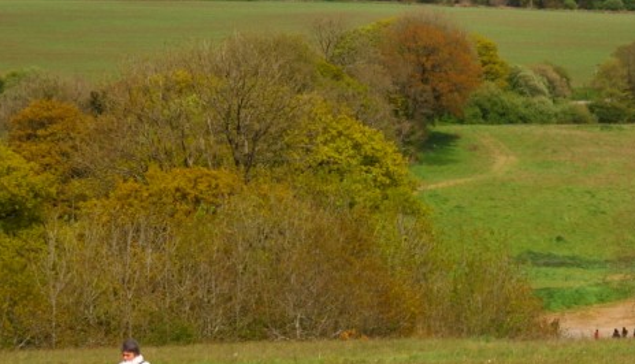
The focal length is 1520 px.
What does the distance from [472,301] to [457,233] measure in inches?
1108

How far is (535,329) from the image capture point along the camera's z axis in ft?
167

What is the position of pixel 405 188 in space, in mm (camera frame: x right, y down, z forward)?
(3840, 269, 66155)

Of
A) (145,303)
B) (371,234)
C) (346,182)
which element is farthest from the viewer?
(346,182)

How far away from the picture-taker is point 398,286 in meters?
47.2

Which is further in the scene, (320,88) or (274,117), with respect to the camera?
(320,88)

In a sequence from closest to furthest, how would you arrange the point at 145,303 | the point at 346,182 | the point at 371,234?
the point at 145,303 → the point at 371,234 → the point at 346,182

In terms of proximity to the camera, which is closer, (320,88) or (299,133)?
(299,133)

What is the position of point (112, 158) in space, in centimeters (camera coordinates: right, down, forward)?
(-820, -97, 6208)

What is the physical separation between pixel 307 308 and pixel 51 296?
7091mm

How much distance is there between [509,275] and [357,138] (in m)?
14.2

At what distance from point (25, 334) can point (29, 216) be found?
20.4 metres

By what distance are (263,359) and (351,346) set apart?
3253 millimetres

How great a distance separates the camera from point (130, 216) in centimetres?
5035

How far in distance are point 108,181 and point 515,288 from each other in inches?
689

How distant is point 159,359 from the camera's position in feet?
115

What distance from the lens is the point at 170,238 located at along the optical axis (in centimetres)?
4757

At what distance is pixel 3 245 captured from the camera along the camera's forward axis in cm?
4712

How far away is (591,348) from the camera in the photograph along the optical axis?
118 feet

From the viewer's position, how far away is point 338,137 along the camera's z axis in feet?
218

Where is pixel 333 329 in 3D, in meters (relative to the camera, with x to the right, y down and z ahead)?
(0.46, 4.22, 43.78)

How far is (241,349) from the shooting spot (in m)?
37.2

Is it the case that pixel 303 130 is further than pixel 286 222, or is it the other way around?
pixel 303 130
